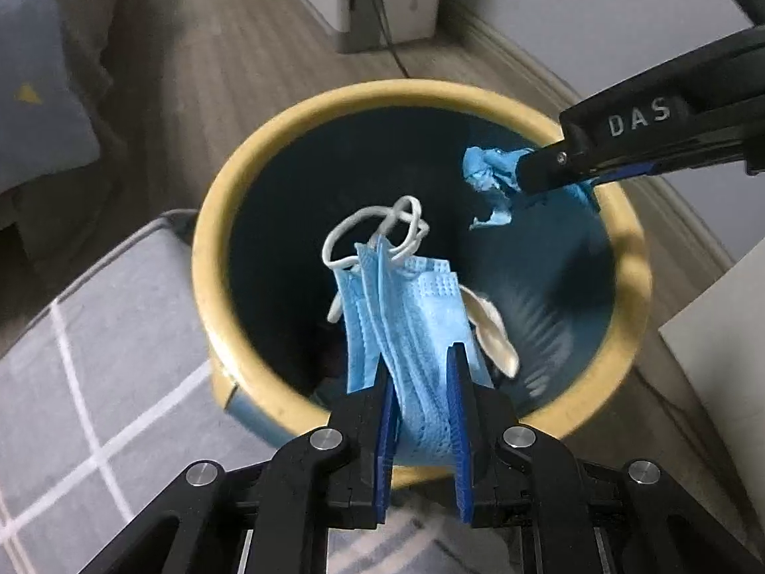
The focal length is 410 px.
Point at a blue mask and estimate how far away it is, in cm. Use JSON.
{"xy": [404, 311], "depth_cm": 13.4}
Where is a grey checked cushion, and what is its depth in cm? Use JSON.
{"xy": [98, 407], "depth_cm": 16.7}
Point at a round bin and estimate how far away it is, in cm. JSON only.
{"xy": [566, 278], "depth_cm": 29.1}
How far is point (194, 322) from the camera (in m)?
0.199
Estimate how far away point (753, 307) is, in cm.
32.9
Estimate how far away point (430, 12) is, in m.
0.773
